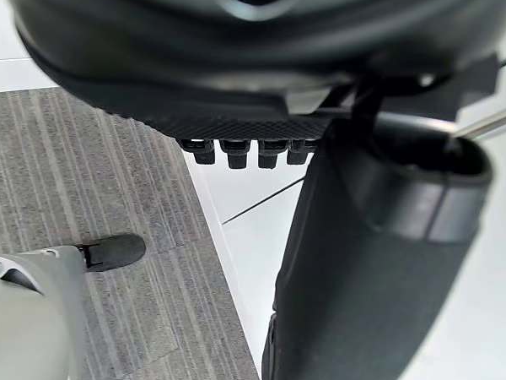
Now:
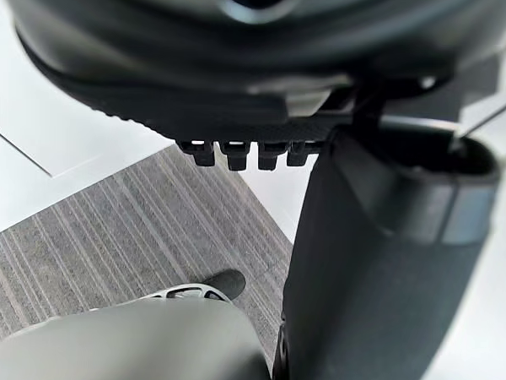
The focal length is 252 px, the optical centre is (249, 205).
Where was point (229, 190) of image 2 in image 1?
[162, 155]
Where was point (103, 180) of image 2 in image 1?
[14, 91]
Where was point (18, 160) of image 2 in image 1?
out of view
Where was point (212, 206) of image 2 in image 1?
[135, 164]
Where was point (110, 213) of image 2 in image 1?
[10, 131]
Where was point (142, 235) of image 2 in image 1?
[39, 167]
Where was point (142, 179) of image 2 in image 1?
[63, 107]
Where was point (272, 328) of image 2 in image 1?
[157, 307]
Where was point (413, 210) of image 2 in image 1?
on the gripper
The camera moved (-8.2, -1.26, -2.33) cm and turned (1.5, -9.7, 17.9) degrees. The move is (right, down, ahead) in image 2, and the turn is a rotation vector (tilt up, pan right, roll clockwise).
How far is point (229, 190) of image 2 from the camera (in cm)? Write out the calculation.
In image 1: (162, 155)
Lens distortion: small
Corrected for the turn = (162, 155) rotated by (-1.5, 9.7, -17.9) degrees = (198, 185)
Disparity in x = 198 − 229 = -31 px
Pixels from centre = 198 − 249 = -51 px
Depth = (focal length × move right − pixels from centre × move ahead) ÷ disparity = (252 × (-8.2) − (-51) × (-2.33)) ÷ (-31) = (-2066.4 − 118.83) ÷ (-31) = -2185.23 ÷ (-31) = 70.5 cm
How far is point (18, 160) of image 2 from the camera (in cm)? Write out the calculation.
In image 1: out of view, so can't triangulate
Estimated depth ≈ 46.2 cm
